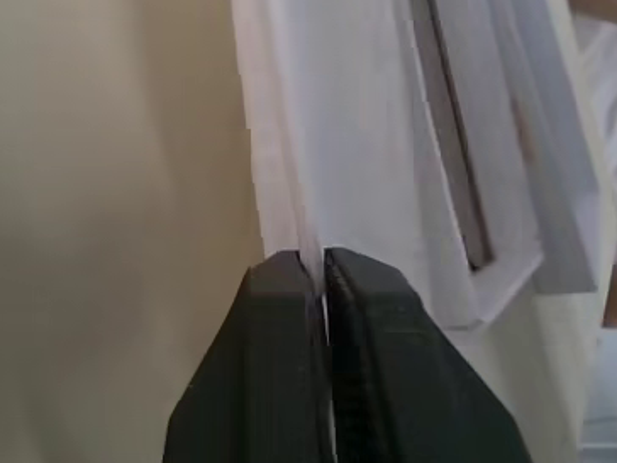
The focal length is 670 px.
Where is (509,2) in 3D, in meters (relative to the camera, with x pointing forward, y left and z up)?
(0.317, -0.094, 0.108)

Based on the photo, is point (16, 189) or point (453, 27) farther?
point (453, 27)

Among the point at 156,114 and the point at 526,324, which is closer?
the point at 156,114

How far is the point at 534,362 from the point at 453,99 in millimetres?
124

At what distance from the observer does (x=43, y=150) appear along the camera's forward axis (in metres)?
0.097

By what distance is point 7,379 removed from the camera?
0.086 m

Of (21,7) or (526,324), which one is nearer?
(21,7)

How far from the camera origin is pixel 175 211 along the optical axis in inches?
4.67

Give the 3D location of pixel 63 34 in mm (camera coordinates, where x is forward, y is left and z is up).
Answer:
(104, 40, 32)

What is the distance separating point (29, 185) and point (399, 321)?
0.057 metres

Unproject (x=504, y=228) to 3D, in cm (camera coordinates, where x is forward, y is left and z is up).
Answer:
(28.0, -8.0, 0.2)

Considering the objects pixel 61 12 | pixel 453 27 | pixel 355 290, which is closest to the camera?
pixel 355 290

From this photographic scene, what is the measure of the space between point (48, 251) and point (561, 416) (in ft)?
0.975

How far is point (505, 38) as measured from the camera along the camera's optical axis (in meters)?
0.307

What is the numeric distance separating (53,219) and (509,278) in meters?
0.202

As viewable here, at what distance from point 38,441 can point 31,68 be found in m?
0.055

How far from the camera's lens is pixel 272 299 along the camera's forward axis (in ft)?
0.259

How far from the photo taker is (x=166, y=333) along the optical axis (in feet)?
0.369

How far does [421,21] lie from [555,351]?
179 mm

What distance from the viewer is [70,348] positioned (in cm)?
9.6

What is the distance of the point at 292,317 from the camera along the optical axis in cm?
7.6

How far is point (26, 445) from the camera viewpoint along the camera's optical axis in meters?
0.087

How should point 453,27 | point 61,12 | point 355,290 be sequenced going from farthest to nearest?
point 453,27, point 61,12, point 355,290
